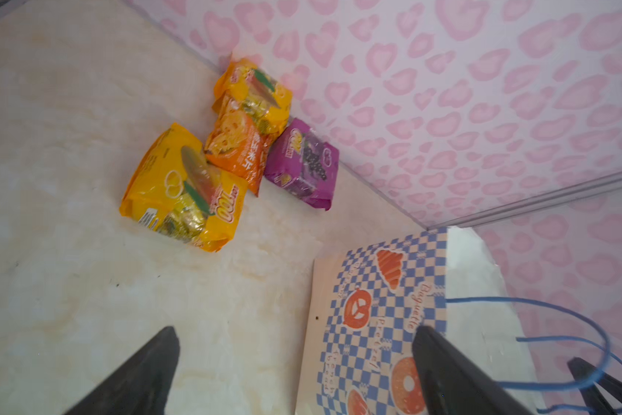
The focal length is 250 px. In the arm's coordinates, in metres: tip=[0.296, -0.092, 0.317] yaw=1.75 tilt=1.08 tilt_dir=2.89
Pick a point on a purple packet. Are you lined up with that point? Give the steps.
Purple packet: at (302, 159)
Spot straight below the gripper: (137, 336)
Gap right in the picture ≈ 0.209 m
Gap up in the picture ≈ 0.295 m
Picture right, in the arm's axes = (cos(yaw), sin(yaw)) = (cos(1.75), sin(1.75)) = (-0.178, 0.984)
Picture up, in the arm's axes = (-sin(yaw), cos(yaw)) = (-0.984, -0.178)
Move = gap right · picture right + gap up · picture up = 0.209 · (-0.178, 0.984) + 0.295 · (-0.984, -0.178) = (-0.327, 0.153) m
Target = tip + move = (0.296, -0.092) + (-0.327, 0.153) = (-0.031, 0.061) m
Length of the move = √((-0.327)² + 0.153²) = 0.361 m
Lined up (within 0.02 m)? 0.361 ≥ 0.02, so no
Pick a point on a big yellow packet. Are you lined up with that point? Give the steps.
Big yellow packet: at (184, 198)
Spot straight below the gripper: (137, 336)
Gap right in the picture ≈ 0.004 m
Gap up in the picture ≈ 0.151 m
Picture right, in the arm's axes = (cos(yaw), sin(yaw)) = (cos(1.75), sin(1.75)) = (-0.178, 0.984)
Picture up, in the arm's axes = (-sin(yaw), cos(yaw)) = (-0.984, -0.178)
Move = gap right · picture right + gap up · picture up = 0.004 · (-0.178, 0.984) + 0.151 · (-0.984, -0.178) = (-0.149, -0.023) m
Target = tip + move = (0.296, -0.092) + (-0.149, -0.023) = (0.147, -0.115) m
Length of the move = √((-0.149)² + (-0.023)²) = 0.151 m
Lined up (within 0.02 m)? 0.151 ≥ 0.02, so no
